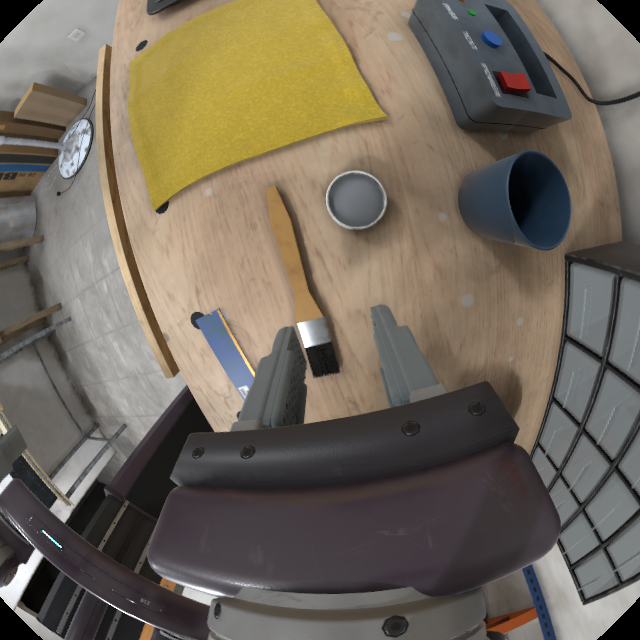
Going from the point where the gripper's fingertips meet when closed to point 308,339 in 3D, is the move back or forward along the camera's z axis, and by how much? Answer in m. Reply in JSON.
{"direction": "forward", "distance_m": 0.066}

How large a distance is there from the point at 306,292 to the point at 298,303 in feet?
0.038

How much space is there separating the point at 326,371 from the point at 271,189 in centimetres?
16.4

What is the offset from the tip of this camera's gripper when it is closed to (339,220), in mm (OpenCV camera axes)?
(4, -83, 24)

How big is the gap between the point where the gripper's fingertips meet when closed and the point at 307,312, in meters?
0.064

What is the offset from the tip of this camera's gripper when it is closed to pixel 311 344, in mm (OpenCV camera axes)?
(-17, 12, 68)

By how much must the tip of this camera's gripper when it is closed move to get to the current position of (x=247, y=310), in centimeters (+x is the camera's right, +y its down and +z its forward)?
(-7.5, -1.8, 7.0)

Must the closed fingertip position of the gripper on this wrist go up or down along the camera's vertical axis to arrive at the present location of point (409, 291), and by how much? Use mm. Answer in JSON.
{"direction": "up", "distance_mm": 34}

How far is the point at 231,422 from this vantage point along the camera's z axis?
0.271 m

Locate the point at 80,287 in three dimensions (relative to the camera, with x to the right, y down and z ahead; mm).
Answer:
(-1605, -218, 1164)

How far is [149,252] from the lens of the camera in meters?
0.207

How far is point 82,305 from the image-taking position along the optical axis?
47.53 inches

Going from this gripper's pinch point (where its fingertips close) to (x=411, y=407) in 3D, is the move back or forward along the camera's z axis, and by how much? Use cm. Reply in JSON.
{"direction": "back", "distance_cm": 9.2}

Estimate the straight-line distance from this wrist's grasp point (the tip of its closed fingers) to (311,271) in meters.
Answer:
0.076

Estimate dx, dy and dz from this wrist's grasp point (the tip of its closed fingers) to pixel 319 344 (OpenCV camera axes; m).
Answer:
(-0.011, 0.012, 0.068)

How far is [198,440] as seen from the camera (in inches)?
2.70

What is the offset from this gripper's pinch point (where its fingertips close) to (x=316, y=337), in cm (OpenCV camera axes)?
(-1.3, 0.5, 6.5)

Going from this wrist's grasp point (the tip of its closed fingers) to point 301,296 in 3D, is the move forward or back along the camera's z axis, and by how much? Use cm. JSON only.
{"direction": "forward", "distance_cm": 5.4}

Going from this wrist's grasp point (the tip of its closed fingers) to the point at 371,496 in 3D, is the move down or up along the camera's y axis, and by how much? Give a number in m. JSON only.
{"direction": "down", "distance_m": 0.026}
